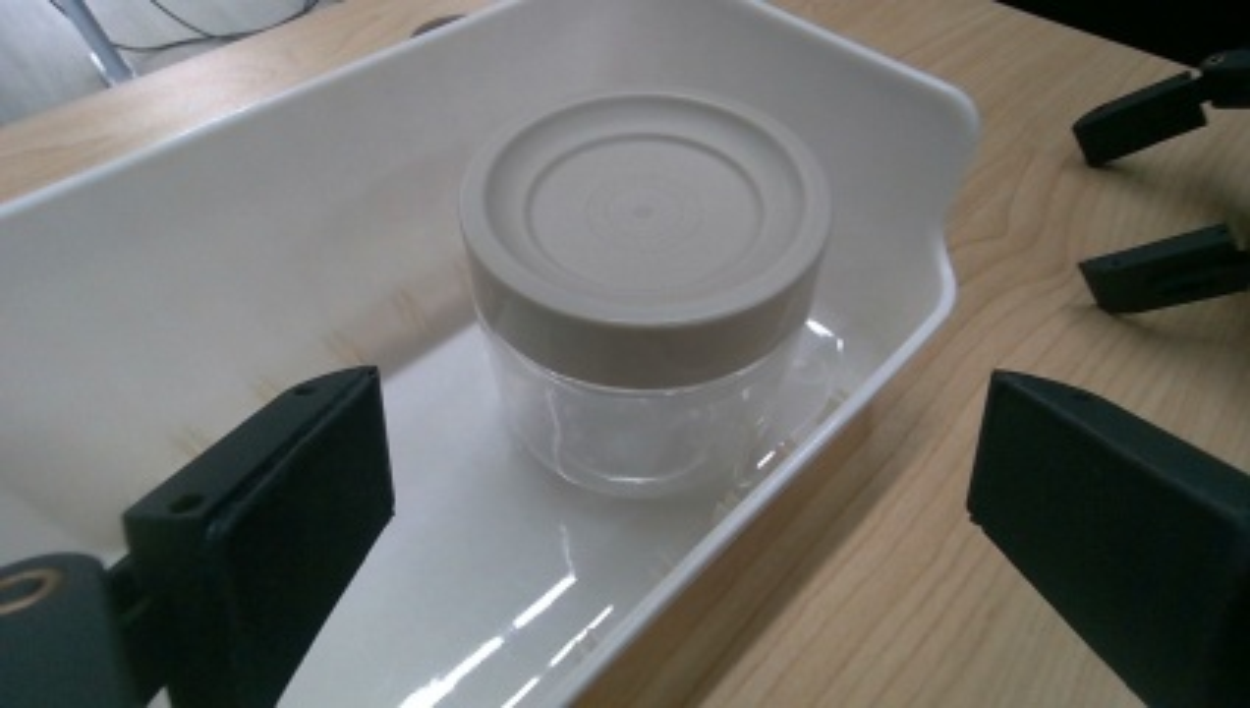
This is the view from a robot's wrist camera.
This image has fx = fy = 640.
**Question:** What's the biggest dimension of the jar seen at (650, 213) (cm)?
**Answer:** 10.6 cm

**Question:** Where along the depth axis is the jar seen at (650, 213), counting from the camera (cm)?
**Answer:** 13.8 cm

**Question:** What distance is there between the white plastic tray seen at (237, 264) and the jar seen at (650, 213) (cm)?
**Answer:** 11.4 cm

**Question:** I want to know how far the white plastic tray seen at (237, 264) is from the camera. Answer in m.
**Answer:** 0.170 m

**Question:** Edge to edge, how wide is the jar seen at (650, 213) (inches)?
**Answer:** 2.7 in

